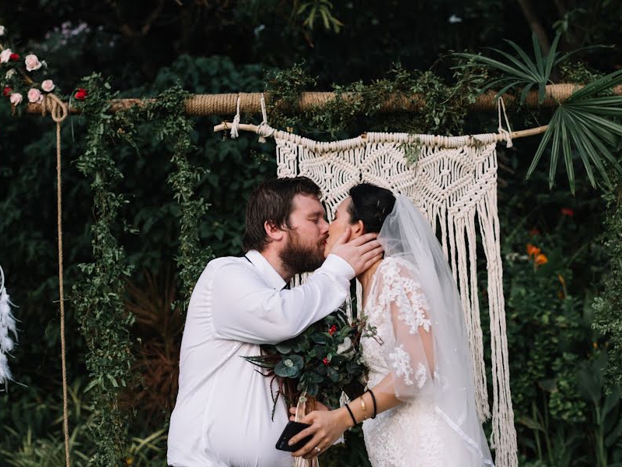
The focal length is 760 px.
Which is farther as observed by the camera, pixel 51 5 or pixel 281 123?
pixel 51 5

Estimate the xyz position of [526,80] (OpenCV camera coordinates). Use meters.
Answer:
(0.93, -0.66, 3.26)

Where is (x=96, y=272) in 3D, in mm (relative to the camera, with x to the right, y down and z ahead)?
(-933, 171, 3320)

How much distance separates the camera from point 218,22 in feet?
20.3

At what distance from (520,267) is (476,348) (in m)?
1.96

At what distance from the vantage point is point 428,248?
2800 millimetres

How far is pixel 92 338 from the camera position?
3.30 metres

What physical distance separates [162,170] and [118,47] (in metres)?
2.00

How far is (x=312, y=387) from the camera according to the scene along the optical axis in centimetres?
266

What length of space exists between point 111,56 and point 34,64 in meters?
3.35

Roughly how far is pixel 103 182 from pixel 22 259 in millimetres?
2540

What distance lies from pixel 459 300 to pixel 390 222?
44 cm

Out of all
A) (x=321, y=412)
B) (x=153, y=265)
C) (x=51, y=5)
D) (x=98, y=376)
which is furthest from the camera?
(x=51, y=5)

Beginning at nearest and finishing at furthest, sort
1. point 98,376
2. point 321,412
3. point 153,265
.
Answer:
point 321,412
point 98,376
point 153,265

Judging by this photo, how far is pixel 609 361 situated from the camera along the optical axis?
3.47 meters

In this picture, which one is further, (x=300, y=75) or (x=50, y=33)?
(x=50, y=33)

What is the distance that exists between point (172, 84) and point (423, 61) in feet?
6.14

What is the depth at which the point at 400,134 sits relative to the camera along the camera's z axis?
3.23 metres

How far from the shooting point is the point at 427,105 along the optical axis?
329 cm

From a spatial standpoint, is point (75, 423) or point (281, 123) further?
point (75, 423)

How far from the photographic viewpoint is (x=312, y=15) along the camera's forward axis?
4.64 m

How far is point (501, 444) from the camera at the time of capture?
315cm

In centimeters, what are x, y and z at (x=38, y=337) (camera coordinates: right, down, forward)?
(-199, 76, 556)
